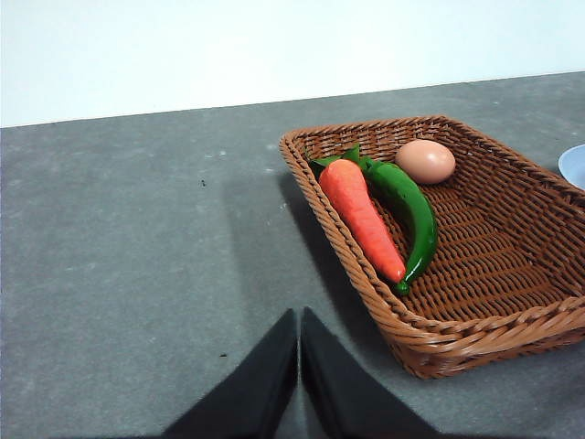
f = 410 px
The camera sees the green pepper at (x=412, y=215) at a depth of 33.5 cm.
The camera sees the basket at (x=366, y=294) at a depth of 22.0 cm.
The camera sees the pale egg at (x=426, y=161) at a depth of 41.1 cm.
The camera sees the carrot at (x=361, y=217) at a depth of 32.1 cm.
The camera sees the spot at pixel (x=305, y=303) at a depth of 30.5 cm.
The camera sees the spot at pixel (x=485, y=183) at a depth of 38.3 cm.
